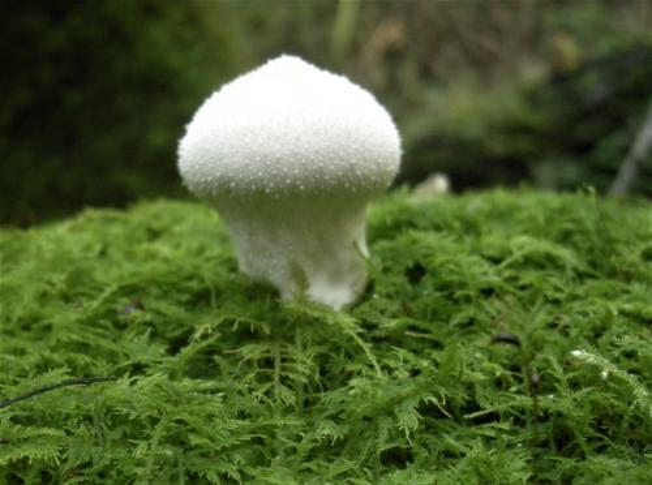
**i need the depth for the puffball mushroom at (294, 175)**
roughly 17.2cm

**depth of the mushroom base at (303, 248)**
roughly 18.6cm

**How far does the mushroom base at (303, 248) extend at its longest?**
roughly 2.8cm

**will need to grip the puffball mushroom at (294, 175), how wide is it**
roughly 4.6cm

